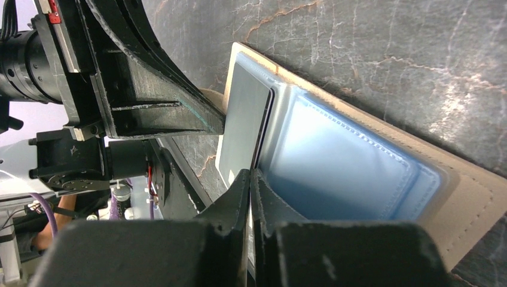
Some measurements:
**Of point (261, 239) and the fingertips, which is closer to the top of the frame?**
The fingertips are closer to the top edge than point (261, 239).

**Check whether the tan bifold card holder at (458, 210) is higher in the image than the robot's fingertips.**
No.

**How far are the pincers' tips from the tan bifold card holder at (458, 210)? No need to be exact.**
Looks like 10 cm.

